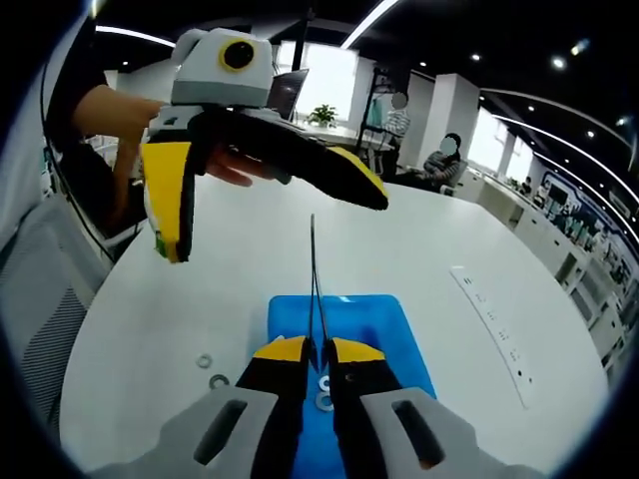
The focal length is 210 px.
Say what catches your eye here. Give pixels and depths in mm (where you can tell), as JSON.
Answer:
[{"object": "tweezers", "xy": [312, 259]}, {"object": "container", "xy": [371, 327], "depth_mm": 207}]

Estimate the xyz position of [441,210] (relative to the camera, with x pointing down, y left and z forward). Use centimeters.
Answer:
(-10.7, -38.7, 59.0)

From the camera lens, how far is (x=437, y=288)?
289mm

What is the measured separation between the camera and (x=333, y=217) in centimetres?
42.0

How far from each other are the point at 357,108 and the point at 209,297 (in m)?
4.413

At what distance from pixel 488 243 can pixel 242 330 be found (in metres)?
0.631

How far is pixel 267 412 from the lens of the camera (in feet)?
0.148

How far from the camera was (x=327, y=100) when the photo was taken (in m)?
3.423

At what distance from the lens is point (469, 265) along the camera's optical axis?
355 mm

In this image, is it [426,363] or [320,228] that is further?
[320,228]

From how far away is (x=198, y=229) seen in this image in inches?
12.52

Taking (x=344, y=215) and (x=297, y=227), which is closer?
(x=297, y=227)

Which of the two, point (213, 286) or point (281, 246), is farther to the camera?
point (281, 246)

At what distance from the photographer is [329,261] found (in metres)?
0.306

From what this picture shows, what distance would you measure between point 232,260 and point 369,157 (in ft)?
6.949

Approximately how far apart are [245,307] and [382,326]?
149mm

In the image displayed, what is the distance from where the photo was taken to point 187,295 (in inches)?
8.26

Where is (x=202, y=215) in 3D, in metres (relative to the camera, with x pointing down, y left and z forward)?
(-0.055, 0.227, 0.356)
